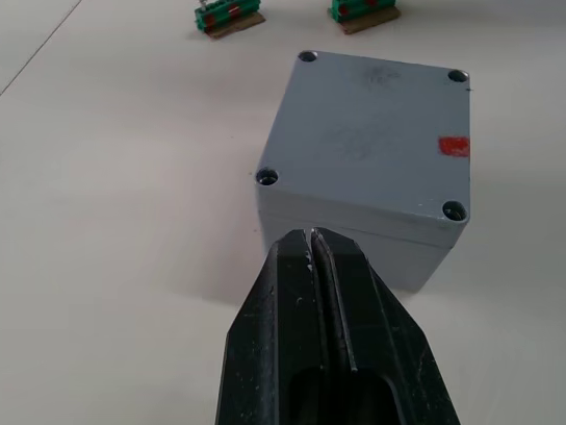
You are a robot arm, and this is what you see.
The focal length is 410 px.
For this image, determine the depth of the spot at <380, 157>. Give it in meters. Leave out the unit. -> 0.145
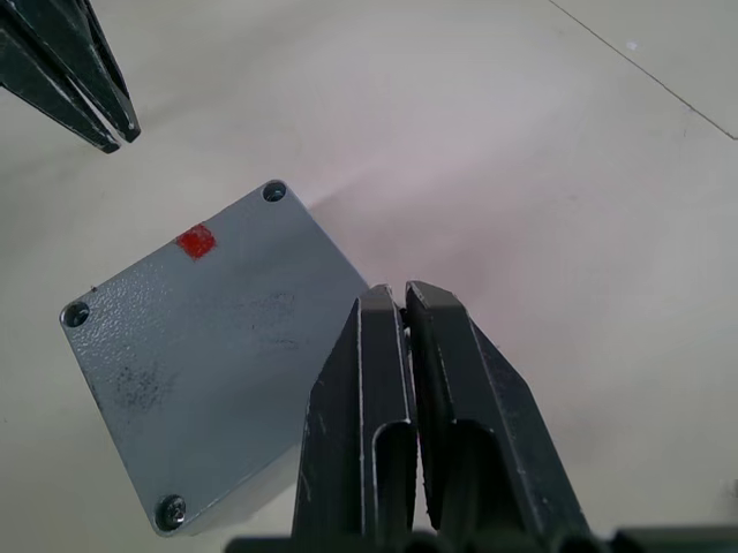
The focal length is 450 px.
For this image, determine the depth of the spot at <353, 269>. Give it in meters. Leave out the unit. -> 0.131
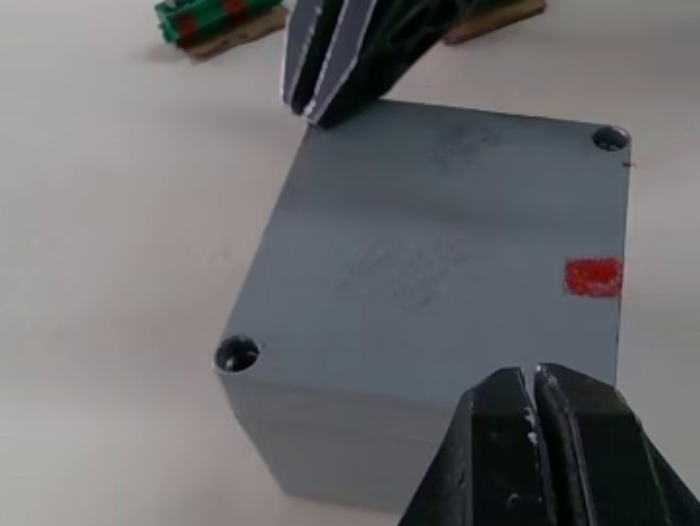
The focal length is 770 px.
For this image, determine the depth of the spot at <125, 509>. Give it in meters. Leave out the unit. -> 0.187
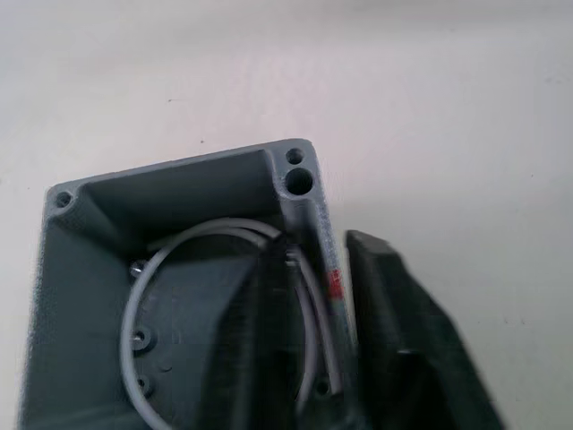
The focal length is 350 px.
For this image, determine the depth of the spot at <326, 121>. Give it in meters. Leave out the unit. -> 0.145
